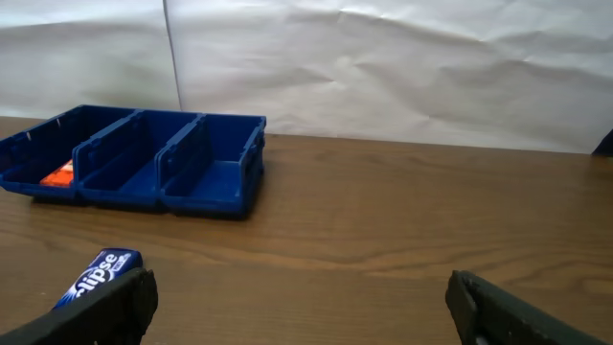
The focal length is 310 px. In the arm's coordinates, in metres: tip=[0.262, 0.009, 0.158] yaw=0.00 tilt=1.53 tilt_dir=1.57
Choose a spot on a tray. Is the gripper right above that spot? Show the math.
Tray: pixel (221, 182)
Where the gripper would land: below the picture
Offset right in the picture ~ -0.122 m
Offset up in the picture ~ 0.313 m
Picture right, in the arm's axes = (cos(yaw), sin(yaw)) = (cos(0.00), sin(0.00)) = (1.000, 0.000)
Picture up, in the arm's axes = (-sin(yaw), cos(yaw)) = (0.000, 1.000)
Move = offset right * picture right + offset up * picture up = -0.122 * (1.000, 0.000) + 0.313 * (0.000, 1.000) = (-0.122, 0.313) m
Target = tip + move = (0.262, 0.009) + (-0.122, 0.313) = (0.140, 0.322) m
Distance to move = sqrt((-0.122)**2 + 0.313**2) = 0.336 m
Lined up (within 0.02 m)? 0.336 >= 0.02, so no
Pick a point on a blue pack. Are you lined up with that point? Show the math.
Blue pack: pixel (97, 273)
Where the gripper would land: below the picture
Offset right in the picture ~ -0.182 m
Offset up in the picture ~ 0.119 m
Picture right, in the arm's axes = (cos(yaw), sin(yaw)) = (cos(0.00), sin(0.00)) = (1.000, 0.000)
Picture up, in the arm's axes = (-sin(yaw), cos(yaw)) = (0.000, 1.000)
Move = offset right * picture right + offset up * picture up = -0.182 * (1.000, 0.000) + 0.119 * (0.000, 1.000) = (-0.182, 0.119) m
Target = tip + move = (0.262, 0.009) + (-0.182, 0.119) = (0.080, 0.128) m
Distance to move = sqrt((-0.182)**2 + 0.119**2) = 0.217 m
Lined up (within 0.02 m)? 0.217 >= 0.02, so no
